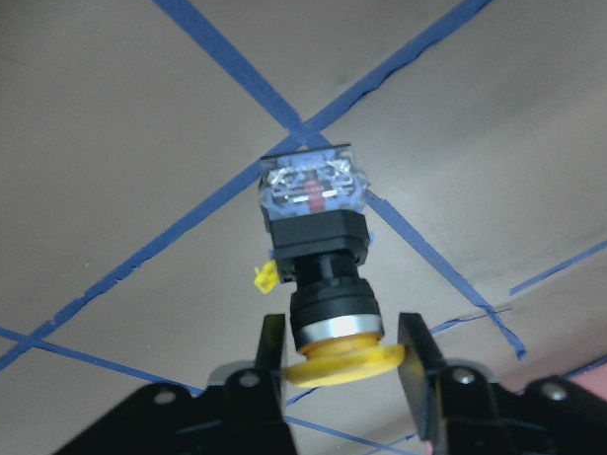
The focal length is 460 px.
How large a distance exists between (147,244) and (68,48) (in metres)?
0.12

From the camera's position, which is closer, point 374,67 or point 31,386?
point 374,67

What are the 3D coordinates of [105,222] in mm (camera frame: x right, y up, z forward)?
(-108, 3, 253)

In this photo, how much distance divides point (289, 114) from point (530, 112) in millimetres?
130

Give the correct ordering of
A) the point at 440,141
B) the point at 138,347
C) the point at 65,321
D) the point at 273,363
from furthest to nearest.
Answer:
the point at 138,347 > the point at 65,321 > the point at 440,141 > the point at 273,363

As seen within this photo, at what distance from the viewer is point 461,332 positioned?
41.8 cm

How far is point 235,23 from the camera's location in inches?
7.34

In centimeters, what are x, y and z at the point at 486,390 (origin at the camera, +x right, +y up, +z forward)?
(4.1, -3.7, 10.4)

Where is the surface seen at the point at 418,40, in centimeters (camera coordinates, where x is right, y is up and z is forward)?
(5.1, 8.3, 20.4)

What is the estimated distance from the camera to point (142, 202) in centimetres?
24.7

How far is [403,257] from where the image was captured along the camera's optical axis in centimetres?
32.0

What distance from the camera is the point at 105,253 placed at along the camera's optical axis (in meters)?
0.27

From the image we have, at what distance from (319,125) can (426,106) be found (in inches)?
2.17

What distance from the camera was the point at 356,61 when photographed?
0.678ft

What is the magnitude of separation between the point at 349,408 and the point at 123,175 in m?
0.39

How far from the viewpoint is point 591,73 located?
0.23 m

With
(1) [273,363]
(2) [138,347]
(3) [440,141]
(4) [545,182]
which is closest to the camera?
(1) [273,363]

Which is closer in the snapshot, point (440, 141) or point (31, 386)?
point (440, 141)

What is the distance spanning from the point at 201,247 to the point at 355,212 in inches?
5.82

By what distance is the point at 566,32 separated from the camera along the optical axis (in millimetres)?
212

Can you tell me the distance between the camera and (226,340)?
36.3 cm

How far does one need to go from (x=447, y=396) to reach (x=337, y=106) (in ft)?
0.51

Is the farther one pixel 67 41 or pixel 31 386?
pixel 31 386
